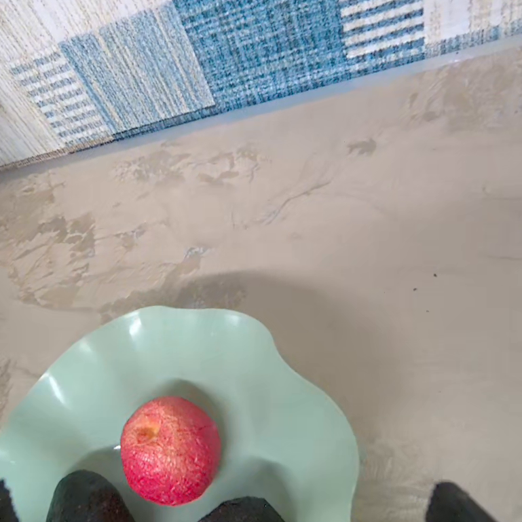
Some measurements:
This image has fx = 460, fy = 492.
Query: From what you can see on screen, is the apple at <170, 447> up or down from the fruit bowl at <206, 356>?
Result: Down
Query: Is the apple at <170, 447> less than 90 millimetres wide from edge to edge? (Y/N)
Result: Y
